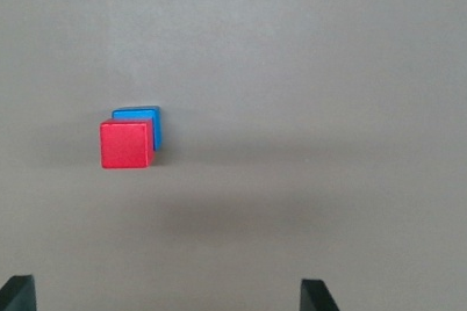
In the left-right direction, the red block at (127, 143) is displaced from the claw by 2.5 inches to the left.
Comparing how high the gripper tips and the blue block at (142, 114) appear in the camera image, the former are lower.
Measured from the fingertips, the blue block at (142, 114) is 14.3 inches away.
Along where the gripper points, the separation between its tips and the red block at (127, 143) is 12.0 inches.
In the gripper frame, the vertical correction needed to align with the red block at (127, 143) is 0.2 inches up.
